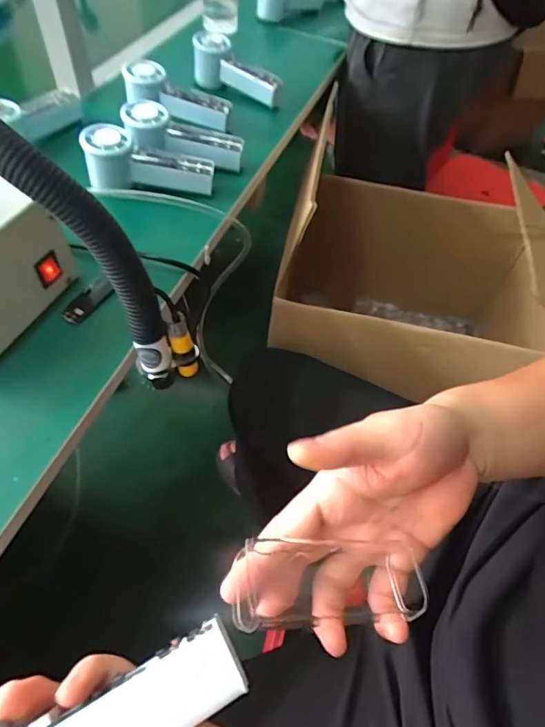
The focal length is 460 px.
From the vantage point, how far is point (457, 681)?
1.180 ft

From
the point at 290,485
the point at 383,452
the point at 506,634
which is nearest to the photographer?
the point at 383,452

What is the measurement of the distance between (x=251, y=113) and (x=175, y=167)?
258mm

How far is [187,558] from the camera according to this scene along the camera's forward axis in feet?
3.245

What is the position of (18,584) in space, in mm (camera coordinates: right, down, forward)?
(-458, 399, 831)

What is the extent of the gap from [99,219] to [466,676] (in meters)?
0.440

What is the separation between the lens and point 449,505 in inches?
11.33

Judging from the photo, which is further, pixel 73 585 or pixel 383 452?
pixel 73 585

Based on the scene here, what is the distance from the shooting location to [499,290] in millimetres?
1009

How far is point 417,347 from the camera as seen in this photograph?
715mm

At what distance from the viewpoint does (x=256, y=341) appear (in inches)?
55.84

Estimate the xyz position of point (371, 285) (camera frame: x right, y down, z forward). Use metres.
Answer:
(0.233, -0.183, 1.083)

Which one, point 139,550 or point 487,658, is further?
point 139,550

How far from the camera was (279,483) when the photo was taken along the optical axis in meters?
0.664

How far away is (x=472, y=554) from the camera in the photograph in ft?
1.315

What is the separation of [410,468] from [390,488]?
0.019m

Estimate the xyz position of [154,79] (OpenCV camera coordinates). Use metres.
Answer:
(-0.162, -0.391, 0.634)

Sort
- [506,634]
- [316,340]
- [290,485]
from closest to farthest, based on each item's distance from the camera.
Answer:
[506,634] < [290,485] < [316,340]

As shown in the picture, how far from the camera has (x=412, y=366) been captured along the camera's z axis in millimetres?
729

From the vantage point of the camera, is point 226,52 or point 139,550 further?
point 139,550

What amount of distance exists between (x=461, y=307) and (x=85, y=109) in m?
0.873

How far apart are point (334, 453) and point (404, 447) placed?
42mm

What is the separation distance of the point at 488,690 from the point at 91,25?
1.539 m
